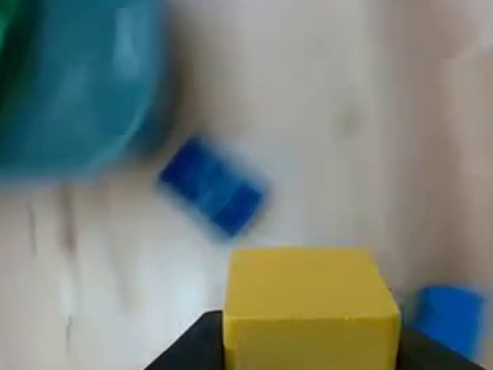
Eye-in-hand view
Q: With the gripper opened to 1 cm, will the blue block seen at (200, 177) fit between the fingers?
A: no
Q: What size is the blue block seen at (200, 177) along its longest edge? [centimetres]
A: 4.9
